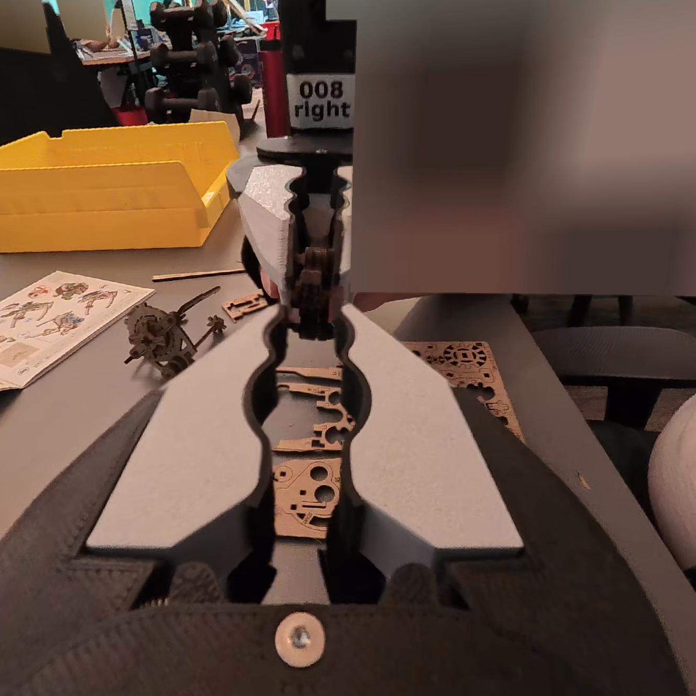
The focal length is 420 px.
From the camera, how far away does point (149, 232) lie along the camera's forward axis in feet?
1.582

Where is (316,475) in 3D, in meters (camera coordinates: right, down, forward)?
(-0.021, 0.075, 0.249)

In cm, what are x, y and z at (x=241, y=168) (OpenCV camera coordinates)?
(-5.4, -8.9, 20.5)

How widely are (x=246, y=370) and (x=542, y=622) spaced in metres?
0.071

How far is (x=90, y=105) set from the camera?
111.7cm

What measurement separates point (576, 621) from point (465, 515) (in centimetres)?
1.8

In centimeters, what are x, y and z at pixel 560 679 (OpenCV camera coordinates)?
(2.3, 3.7, 4.9)

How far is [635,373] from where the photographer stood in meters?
0.484

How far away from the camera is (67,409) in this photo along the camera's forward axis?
289 mm

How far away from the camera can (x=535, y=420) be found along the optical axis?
0.937 feet

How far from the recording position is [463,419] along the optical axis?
0.089m

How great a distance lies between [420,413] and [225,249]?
458mm

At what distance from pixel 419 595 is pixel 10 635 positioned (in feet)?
0.175

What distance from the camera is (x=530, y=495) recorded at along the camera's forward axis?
0.075 metres

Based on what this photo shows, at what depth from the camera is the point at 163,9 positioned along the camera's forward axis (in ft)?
3.124

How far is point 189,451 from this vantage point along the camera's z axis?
7.7cm
